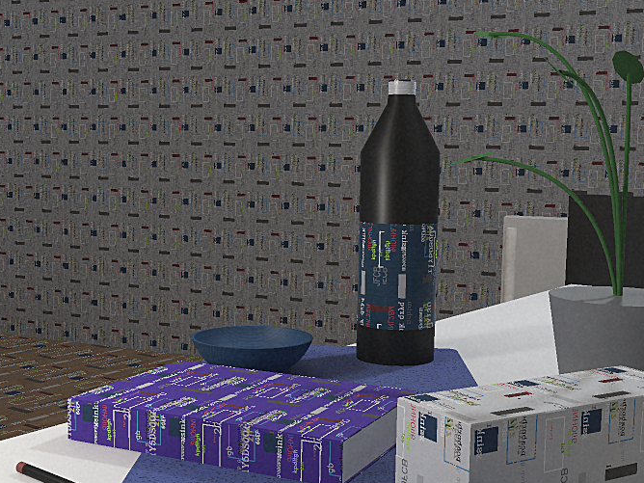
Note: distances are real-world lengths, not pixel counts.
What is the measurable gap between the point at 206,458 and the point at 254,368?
10.05 inches

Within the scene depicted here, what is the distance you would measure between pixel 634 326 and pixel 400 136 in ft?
1.141

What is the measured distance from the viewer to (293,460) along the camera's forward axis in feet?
2.211

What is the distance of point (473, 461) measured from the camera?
56.4 cm

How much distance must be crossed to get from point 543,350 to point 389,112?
13.69 inches

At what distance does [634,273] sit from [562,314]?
935 millimetres

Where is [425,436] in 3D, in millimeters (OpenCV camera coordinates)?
(64, 121, 597)

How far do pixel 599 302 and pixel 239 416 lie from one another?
31.9 centimetres

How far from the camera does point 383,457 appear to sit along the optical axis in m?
0.731

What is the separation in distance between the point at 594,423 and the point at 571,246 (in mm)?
1187

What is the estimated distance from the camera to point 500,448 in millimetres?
575

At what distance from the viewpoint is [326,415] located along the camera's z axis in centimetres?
72.0

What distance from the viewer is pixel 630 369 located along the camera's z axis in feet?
2.353

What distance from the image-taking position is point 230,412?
72.5 centimetres

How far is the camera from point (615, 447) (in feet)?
2.065

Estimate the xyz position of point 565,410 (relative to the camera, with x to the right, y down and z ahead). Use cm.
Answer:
(15.2, 10.5, 60.1)

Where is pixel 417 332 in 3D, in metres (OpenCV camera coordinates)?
(0.105, 0.099, 1.052)

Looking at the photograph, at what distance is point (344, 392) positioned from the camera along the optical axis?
792mm
